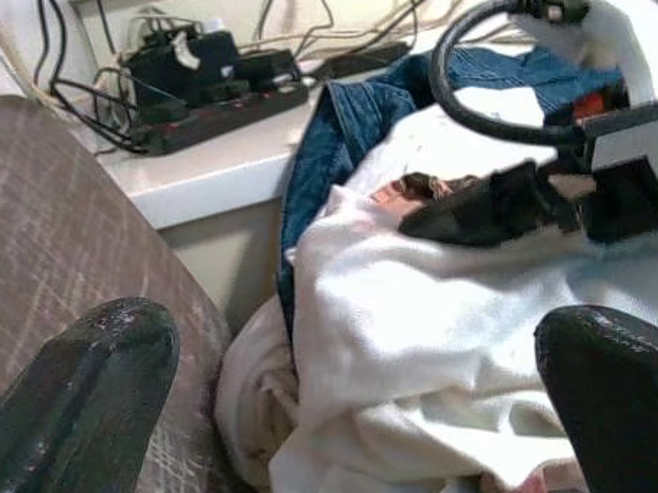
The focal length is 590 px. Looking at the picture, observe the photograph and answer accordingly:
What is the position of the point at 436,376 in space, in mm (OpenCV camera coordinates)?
(39, 47, 208)

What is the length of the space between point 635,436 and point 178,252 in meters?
0.450

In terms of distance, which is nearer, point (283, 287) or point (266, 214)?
point (283, 287)

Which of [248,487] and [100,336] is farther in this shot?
[248,487]

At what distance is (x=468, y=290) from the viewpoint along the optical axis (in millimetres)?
228

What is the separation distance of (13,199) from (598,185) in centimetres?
27.3

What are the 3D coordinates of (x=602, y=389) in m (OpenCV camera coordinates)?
(0.038, 0.020, 0.082)

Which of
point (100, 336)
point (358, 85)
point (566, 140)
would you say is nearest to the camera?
point (100, 336)

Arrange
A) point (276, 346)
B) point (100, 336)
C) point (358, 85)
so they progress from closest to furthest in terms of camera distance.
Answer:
point (100, 336), point (276, 346), point (358, 85)

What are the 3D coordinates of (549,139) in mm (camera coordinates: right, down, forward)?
(63, -31, 170)

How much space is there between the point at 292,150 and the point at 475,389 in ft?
1.069

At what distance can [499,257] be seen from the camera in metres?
0.239

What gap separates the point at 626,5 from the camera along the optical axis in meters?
0.203

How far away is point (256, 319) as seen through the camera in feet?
1.212

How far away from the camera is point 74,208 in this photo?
1.162 feet

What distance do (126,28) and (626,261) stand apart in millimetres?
838

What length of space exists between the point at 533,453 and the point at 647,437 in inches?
5.07

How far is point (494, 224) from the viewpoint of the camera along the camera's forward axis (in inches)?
9.31

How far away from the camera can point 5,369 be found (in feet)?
0.653

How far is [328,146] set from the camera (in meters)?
0.462

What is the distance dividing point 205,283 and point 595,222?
356 millimetres

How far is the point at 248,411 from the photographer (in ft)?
1.100

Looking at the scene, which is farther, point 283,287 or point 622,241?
point 283,287
